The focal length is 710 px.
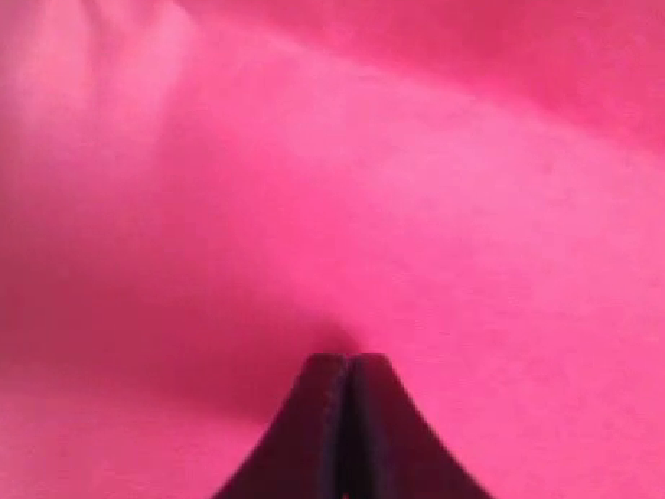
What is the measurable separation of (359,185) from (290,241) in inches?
0.64

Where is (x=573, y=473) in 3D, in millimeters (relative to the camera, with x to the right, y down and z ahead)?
(43, 40, 131)

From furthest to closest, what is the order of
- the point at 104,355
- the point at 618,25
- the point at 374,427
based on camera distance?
the point at 104,355
the point at 618,25
the point at 374,427

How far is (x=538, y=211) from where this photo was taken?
0.121 m

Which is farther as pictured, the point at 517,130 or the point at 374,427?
the point at 517,130

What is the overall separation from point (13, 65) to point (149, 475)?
3.13 inches

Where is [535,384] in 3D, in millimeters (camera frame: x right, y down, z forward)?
(36, 24, 128)

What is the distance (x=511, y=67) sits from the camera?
11.6 cm

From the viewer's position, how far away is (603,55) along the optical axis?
11.4 centimetres

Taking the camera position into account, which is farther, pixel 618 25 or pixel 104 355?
pixel 104 355

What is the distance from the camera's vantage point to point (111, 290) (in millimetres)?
132

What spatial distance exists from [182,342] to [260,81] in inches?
1.96

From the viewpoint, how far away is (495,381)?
0.129 meters

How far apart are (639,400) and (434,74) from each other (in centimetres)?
6.8

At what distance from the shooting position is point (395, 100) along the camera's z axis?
121 millimetres

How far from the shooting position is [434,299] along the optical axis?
12.8cm

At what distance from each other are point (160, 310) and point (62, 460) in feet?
0.119

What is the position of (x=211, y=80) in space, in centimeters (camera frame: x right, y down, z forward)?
(-2.2, -3.0, 12.5)

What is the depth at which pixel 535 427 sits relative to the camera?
13.0 cm

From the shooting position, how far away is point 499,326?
0.417 ft

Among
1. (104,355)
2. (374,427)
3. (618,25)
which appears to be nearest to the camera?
(374,427)

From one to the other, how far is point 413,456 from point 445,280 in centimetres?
4.7

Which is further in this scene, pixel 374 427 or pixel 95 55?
pixel 95 55
